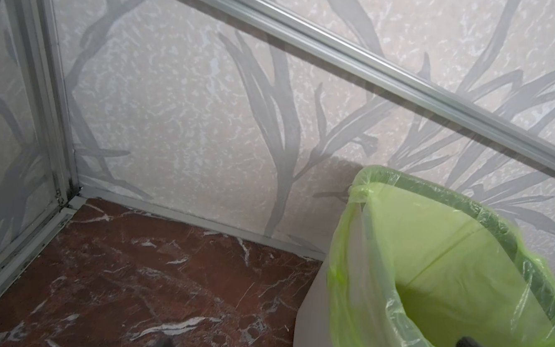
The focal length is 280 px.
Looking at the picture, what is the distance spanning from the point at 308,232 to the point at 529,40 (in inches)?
19.40

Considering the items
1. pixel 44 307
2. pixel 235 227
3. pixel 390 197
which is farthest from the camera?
pixel 235 227

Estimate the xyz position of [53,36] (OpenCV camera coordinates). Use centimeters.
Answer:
(-30.2, -17.3, 44.6)

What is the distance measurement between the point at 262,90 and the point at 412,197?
27.7 cm

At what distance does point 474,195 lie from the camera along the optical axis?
52.5cm

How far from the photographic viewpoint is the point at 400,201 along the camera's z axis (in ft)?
1.262

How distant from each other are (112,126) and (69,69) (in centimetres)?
9.0

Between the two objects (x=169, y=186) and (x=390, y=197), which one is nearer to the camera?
(x=390, y=197)

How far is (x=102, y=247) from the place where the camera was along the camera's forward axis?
501mm

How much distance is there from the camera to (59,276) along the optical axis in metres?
0.450

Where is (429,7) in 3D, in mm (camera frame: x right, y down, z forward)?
(206, -209, 369)

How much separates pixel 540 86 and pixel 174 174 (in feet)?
2.113

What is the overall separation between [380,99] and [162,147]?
0.386 metres

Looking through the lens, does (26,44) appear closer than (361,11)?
No

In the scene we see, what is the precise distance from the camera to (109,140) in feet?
1.779

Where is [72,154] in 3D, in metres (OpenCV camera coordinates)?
(-0.357, -0.027, 0.557)

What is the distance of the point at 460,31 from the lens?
378 millimetres

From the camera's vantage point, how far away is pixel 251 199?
0.587 metres

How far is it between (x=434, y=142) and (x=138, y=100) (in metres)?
0.503

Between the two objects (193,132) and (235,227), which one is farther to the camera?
(235,227)

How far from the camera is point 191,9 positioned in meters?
0.410

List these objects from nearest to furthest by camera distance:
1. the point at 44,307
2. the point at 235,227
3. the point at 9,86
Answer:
the point at 44,307 < the point at 9,86 < the point at 235,227

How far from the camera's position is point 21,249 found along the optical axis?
0.487 m
